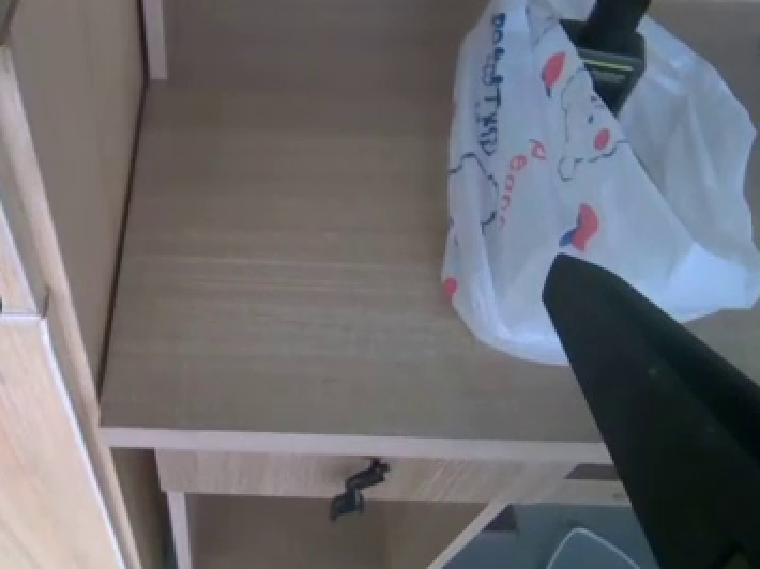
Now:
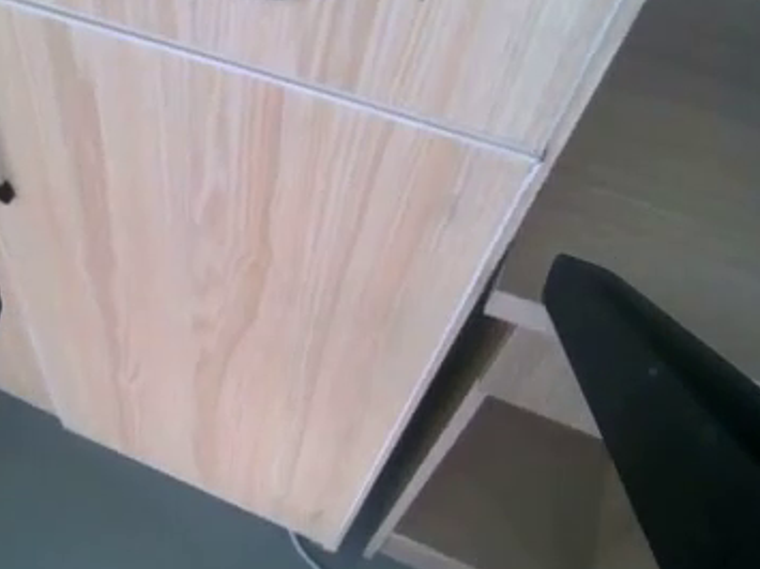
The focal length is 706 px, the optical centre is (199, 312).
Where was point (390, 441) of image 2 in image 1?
[119, 552]
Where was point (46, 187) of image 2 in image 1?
out of view
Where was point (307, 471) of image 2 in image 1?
out of view
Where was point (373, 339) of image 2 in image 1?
[28, 486]
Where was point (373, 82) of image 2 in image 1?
out of view
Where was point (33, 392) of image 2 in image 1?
out of view
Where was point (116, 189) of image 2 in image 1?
out of view
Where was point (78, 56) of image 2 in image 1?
out of view
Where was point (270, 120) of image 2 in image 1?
out of view
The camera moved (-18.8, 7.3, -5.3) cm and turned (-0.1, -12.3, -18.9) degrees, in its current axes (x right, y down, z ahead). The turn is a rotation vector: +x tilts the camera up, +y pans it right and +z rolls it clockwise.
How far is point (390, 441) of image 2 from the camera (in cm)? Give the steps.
Same point in image 1: (119, 552)
Lens distortion: small
Without the rotation = (119, 552) rotated by (0.1, 12.3, 18.9) degrees = (196, 534)
Shift in x = 196 - 390 = -194 px
Pixels from centre = 196 - 199 = -3 px
Depth = (focal length · move right - pixels from centre · move ahead) / shift = (706 · (-18.8) - (-3) · (-5.3)) / (-194) = (-13272.8 - 15.9) / (-194) = -13288.7 / (-194) = 68.5 cm
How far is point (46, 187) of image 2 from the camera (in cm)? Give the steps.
Same point in image 1: out of view, so can't triangulate
Estimated depth ≈ 60.3 cm
